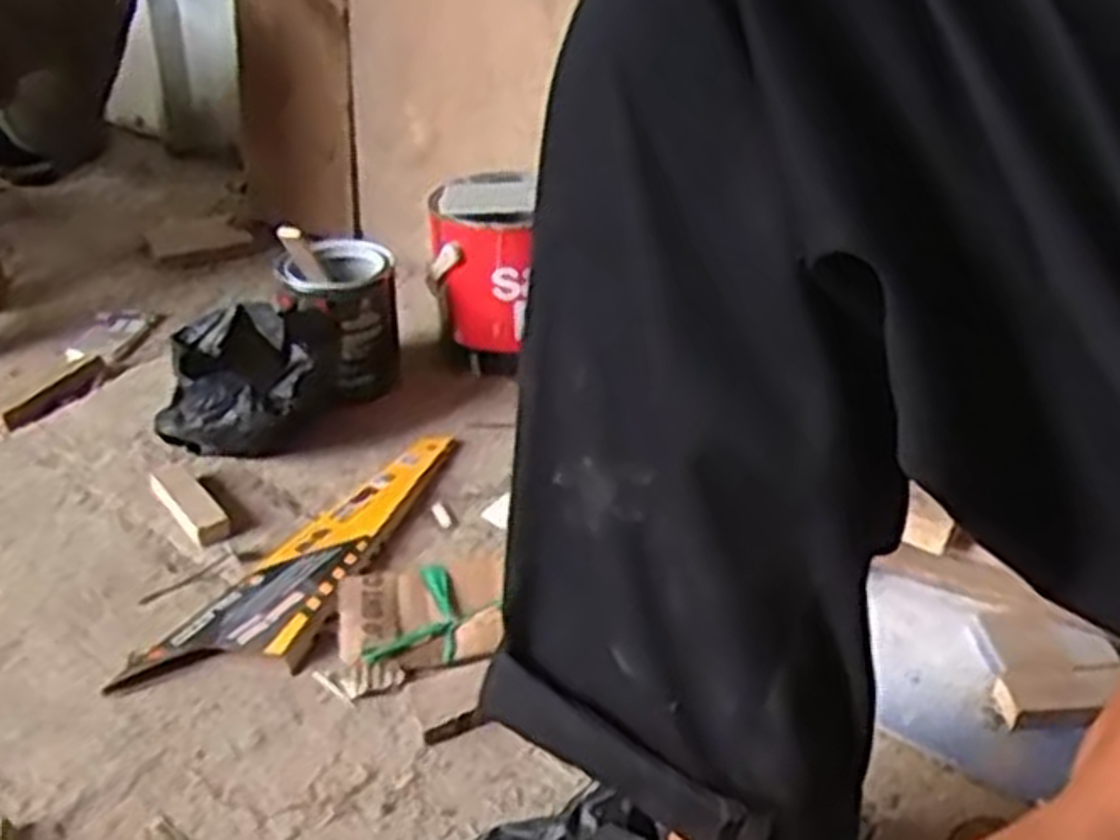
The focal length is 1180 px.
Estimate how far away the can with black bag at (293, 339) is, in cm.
106.3
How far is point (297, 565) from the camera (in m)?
0.900
